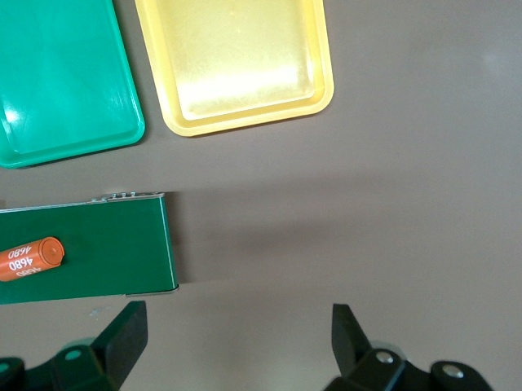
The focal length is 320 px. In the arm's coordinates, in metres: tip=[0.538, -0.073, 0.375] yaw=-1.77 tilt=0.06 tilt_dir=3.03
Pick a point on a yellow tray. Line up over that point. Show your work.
Yellow tray: pixel (236, 63)
Where the gripper would land: (253, 194)
Gap right in the picture ~ -0.023 m
Gap up in the picture ~ 0.209 m
Picture right, in the arm's axes = (cos(yaw), sin(yaw)) = (cos(-1.77), sin(-1.77)) = (-0.198, -0.980)
Picture up, in the arm's axes = (-sin(yaw), cos(yaw)) = (0.980, -0.198)
Move = gap right * picture right + gap up * picture up = -0.023 * (-0.198, -0.980) + 0.209 * (0.980, -0.198) = (0.209, -0.019) m
Goal = tip + move = (0.538, -0.073) + (0.209, -0.019) = (0.747, -0.092) m
Distance to move = sqrt(0.209**2 + (-0.019)**2) = 0.210 m
Already lined up (within 0.02 m)? 0.210 >= 0.02, so no
